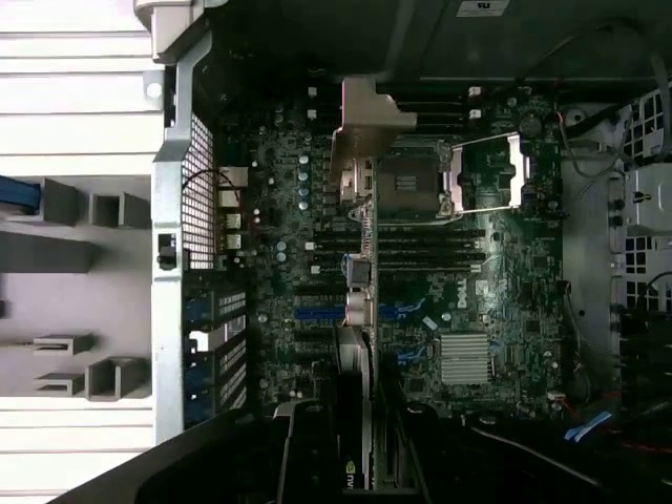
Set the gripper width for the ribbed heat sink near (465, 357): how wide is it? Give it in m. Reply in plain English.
For the ribbed heat sink near (465, 357), the width is 0.043 m.

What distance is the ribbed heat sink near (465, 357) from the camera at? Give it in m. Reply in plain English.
The ribbed heat sink near (465, 357) appears at a camera distance of 0.364 m.

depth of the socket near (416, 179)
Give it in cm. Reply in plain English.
The distance from the camera to the socket near (416, 179) is 37.1 cm.

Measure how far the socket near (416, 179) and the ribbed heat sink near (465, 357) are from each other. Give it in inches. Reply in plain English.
The straight-line distance between the socket near (416, 179) and the ribbed heat sink near (465, 357) is 6.5 in.

